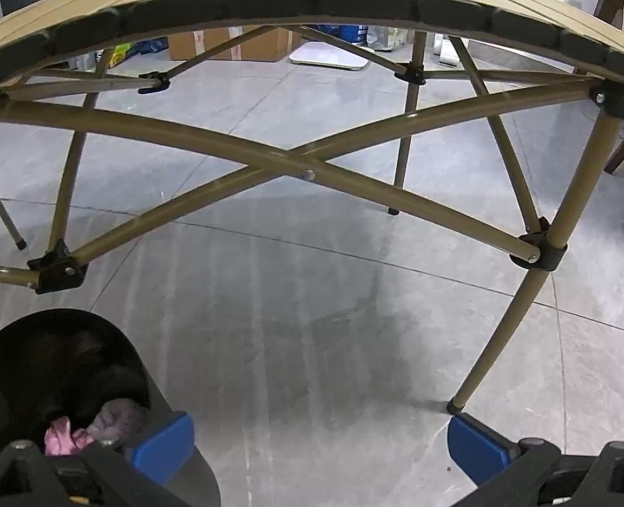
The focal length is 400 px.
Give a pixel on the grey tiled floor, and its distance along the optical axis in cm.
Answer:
[348, 337], 59.5 cm

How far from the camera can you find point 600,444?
456 millimetres

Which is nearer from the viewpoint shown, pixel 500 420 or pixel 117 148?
pixel 500 420

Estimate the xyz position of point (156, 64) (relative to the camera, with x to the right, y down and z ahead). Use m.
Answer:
(-0.680, -0.861, 1.556)

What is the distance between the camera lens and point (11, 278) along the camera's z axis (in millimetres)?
254

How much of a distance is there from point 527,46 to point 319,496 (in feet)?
1.608

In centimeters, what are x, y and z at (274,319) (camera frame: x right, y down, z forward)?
(-5.8, 10.2, 61.7)

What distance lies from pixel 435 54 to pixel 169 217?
5.976 ft

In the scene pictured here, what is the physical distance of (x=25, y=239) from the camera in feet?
2.502

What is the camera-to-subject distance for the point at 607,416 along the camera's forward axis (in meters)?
0.489

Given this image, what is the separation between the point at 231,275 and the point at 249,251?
6.4 centimetres

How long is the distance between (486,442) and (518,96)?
0.671ft

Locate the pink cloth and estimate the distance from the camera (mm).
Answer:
(61,440), 337 mm

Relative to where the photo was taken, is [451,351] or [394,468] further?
[451,351]

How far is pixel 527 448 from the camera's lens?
8.0 cm

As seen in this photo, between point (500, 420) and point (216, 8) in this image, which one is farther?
point (500, 420)

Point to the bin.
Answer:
[51, 353]

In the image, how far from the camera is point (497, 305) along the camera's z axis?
64.7cm

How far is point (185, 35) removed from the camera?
4.825ft

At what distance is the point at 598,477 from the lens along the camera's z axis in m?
0.056
